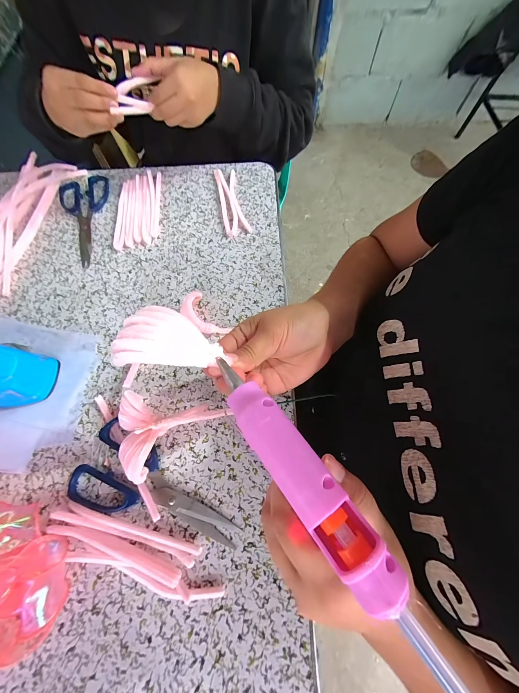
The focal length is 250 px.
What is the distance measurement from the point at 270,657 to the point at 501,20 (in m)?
2.065

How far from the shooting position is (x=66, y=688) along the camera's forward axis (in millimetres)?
214

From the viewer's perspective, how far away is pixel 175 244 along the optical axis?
0.385 meters

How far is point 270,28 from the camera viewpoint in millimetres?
381

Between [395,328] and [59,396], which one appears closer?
[395,328]

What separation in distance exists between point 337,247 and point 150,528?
1.264 m

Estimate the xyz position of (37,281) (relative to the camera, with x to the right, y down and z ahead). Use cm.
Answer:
(-32.3, -9.4, 36.5)

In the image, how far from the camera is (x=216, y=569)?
24.1 cm

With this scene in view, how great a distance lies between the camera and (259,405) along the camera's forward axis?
124mm

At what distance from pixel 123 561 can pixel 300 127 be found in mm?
676

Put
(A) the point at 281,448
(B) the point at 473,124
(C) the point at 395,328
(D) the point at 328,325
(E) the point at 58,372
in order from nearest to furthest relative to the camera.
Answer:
1. (A) the point at 281,448
2. (C) the point at 395,328
3. (D) the point at 328,325
4. (E) the point at 58,372
5. (B) the point at 473,124

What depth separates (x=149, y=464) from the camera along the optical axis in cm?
27.1

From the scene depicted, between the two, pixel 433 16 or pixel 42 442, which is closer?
pixel 42 442

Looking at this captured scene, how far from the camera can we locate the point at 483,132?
149.0cm

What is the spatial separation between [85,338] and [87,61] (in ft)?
1.489

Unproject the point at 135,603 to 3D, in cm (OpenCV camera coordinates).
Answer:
(-11.5, 23.8, 23.3)

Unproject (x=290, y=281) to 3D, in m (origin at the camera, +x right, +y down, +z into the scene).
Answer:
(0.141, -0.298, 1.155)

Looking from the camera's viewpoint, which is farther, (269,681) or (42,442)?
(42,442)

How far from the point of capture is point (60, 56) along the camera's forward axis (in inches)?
15.51

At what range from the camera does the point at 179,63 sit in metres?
0.322

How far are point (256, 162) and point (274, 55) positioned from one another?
151 millimetres

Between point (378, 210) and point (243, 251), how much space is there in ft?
4.010

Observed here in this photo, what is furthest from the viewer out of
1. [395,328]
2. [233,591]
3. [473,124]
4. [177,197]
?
[473,124]
